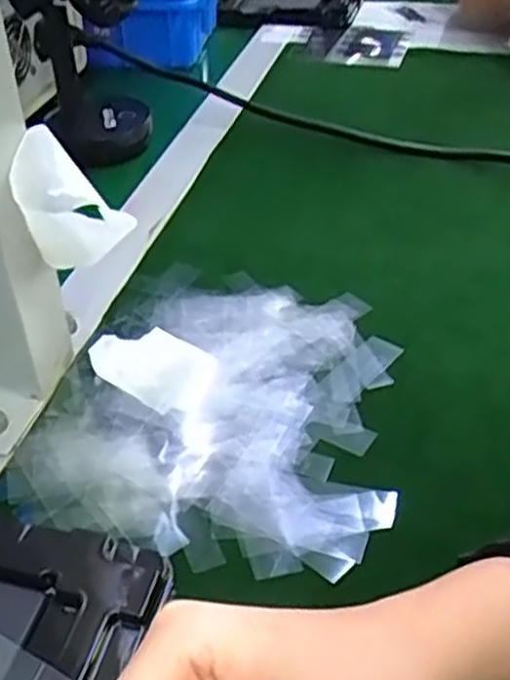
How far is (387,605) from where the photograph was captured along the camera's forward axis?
9.69 inches

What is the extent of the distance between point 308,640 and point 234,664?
0.024 m

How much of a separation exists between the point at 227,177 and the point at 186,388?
1.034 ft

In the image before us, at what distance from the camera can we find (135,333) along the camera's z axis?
0.462 m

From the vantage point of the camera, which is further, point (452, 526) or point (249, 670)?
point (452, 526)

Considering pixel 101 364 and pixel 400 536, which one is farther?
pixel 101 364

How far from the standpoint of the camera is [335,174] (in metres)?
0.686

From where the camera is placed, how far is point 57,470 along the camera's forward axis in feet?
1.224

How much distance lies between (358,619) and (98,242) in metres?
0.204

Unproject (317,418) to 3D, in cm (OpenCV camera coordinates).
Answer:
(3.3, 4.2, 40.5)

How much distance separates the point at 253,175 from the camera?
68.4 cm

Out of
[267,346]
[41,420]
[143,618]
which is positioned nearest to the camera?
[143,618]

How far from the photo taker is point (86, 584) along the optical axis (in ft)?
0.933

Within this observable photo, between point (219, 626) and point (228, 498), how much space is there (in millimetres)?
153

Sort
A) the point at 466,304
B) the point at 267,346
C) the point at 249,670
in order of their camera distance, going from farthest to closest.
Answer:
the point at 466,304
the point at 267,346
the point at 249,670

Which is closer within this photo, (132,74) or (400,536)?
(400,536)

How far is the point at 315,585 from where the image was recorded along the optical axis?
1.067 feet

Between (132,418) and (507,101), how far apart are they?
0.641 metres

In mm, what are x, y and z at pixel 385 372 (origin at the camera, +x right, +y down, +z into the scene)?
(73, 19, 437)

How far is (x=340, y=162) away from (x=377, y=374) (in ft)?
1.016

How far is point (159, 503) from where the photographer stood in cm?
35.9

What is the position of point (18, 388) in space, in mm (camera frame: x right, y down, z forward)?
(-130, 27, 409)

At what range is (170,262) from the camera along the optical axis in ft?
1.720
